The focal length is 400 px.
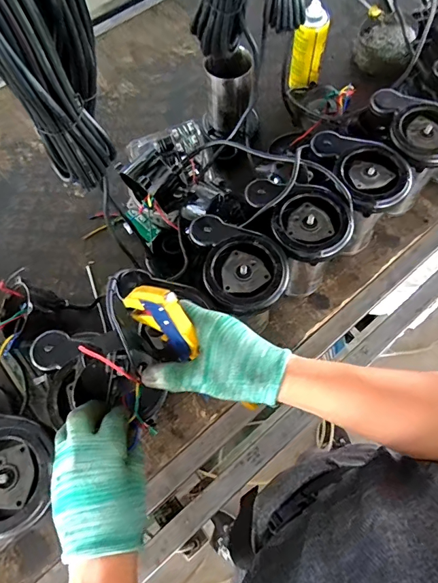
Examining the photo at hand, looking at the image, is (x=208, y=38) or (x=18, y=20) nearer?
(x=18, y=20)

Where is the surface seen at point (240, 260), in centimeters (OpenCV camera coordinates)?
(3.1, -4.4, 57.2)

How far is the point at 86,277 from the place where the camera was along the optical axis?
29.51 inches

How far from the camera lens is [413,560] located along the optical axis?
0.259m

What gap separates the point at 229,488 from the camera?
620 millimetres

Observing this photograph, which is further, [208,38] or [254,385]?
[208,38]

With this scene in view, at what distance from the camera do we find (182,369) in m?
0.385

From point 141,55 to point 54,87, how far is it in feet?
2.541

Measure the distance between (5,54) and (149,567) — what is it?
626mm

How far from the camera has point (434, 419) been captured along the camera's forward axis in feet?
1.164

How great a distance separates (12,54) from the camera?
0.312 metres

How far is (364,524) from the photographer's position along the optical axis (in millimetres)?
308

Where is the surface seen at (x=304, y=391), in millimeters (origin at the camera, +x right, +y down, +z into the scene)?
(80, 93, 374)

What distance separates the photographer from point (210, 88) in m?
0.739

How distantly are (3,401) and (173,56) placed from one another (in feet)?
2.762

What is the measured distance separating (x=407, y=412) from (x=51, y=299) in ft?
1.851

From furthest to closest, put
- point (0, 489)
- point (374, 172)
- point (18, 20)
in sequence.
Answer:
point (374, 172)
point (0, 489)
point (18, 20)

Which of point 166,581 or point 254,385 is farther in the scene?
point 166,581

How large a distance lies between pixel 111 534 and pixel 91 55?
17.29 inches

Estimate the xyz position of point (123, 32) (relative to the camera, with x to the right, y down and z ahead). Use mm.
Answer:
(-241, -656, 1013)

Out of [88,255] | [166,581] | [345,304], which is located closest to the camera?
[345,304]

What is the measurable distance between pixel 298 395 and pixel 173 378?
0.119m

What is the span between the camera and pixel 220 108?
765 millimetres
